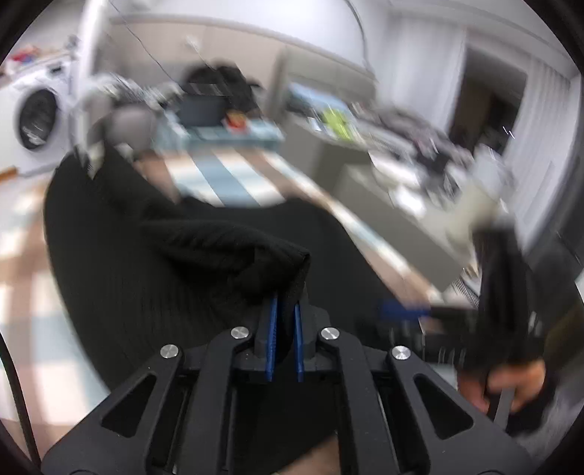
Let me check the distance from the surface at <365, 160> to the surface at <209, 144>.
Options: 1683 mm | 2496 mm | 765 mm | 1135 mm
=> 765 mm
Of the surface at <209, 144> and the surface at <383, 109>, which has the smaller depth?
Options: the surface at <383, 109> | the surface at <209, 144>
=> the surface at <209, 144>
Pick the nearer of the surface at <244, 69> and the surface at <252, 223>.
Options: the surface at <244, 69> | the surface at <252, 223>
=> the surface at <252, 223>
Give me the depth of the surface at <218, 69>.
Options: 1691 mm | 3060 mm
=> 1691 mm
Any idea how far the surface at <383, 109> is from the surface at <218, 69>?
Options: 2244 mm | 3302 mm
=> 2244 mm
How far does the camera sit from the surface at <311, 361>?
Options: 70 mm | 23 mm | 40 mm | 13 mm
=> 70 mm
